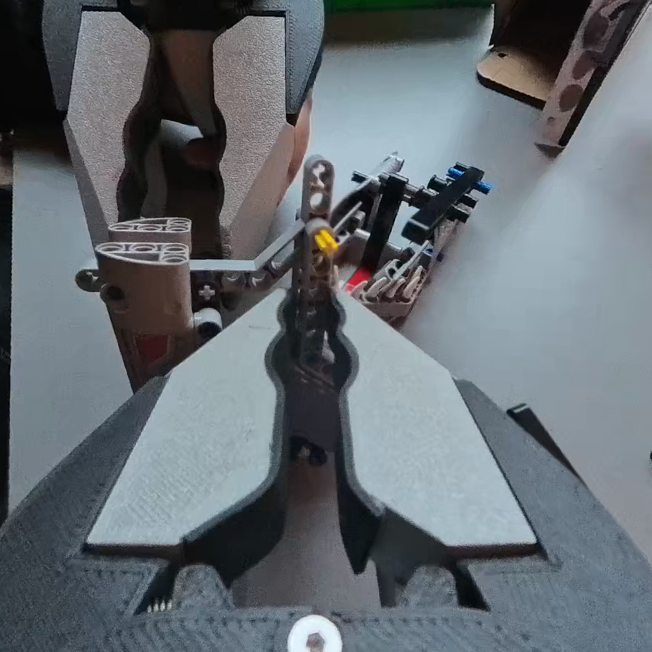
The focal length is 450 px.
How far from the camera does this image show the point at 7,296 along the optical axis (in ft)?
0.765

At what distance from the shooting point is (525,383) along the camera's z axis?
0.211 m

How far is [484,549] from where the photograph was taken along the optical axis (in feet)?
0.209

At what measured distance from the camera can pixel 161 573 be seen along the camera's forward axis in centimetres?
5.9

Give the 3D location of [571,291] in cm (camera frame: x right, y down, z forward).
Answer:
(13.0, -1.8, 24.4)

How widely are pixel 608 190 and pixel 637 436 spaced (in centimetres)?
17.1

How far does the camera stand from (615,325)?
0.769 ft

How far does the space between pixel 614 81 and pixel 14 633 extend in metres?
0.480

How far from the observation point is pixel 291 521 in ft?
0.551

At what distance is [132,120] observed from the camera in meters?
0.147

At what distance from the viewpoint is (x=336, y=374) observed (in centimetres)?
11.6

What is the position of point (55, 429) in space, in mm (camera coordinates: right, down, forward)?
(-110, 43, 179)

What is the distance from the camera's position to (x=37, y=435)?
177 millimetres

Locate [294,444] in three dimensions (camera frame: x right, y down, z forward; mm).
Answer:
(-12, 46, 172)
